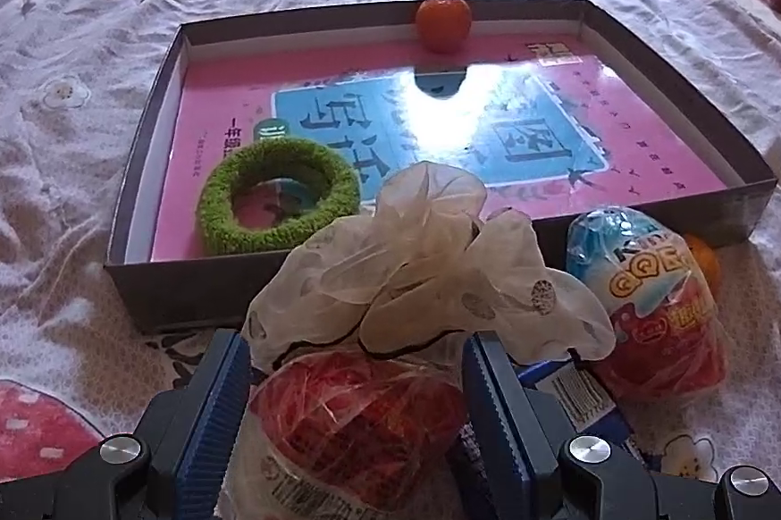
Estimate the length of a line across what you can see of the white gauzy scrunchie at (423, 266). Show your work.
Real size ~ 4.8 cm
Edges: (421, 162), (429, 344)
Apparent size = sqrt((429 - 421)**2 + (344 - 162)**2) = 182 px
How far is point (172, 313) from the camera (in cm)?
20.2
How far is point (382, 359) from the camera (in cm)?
13.9
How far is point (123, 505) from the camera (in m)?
0.07
